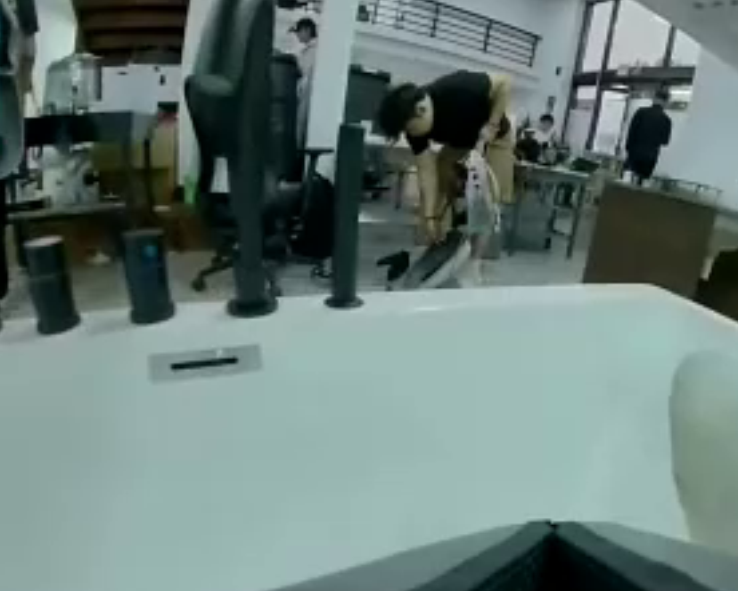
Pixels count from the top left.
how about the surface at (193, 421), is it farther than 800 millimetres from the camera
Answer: No
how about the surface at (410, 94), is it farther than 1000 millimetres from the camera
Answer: Yes
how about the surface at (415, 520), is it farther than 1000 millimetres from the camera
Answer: No
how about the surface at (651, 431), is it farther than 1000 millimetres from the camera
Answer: No
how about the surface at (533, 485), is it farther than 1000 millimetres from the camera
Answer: No
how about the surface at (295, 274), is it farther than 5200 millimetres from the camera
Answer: No
